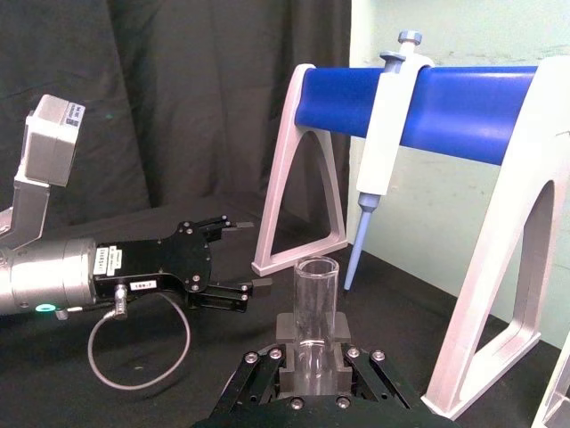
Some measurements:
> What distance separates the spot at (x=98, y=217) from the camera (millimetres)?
676
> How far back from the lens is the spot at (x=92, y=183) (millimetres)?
644
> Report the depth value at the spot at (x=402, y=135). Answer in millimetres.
314
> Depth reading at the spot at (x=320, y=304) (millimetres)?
141
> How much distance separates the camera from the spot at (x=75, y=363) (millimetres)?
353
